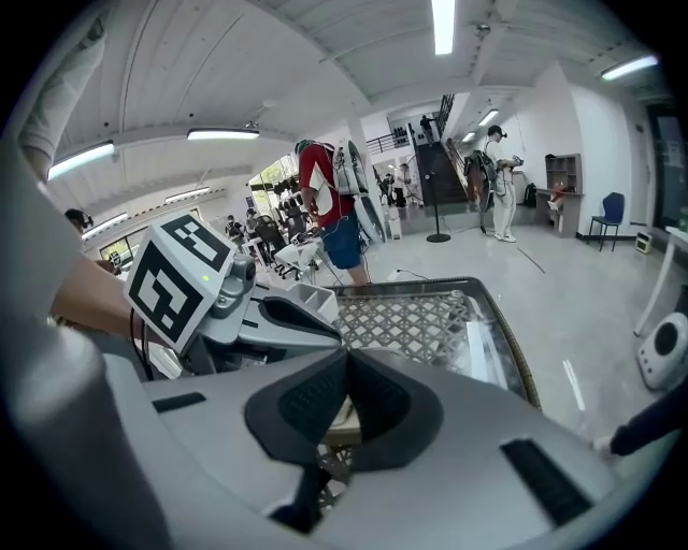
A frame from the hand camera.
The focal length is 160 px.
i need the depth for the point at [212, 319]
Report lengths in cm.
9.0 centimeters.
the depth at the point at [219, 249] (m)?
0.112 meters.
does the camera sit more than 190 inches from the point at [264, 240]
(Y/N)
N.
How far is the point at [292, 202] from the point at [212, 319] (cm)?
382.9 centimeters.
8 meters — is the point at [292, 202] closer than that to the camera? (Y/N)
Y.
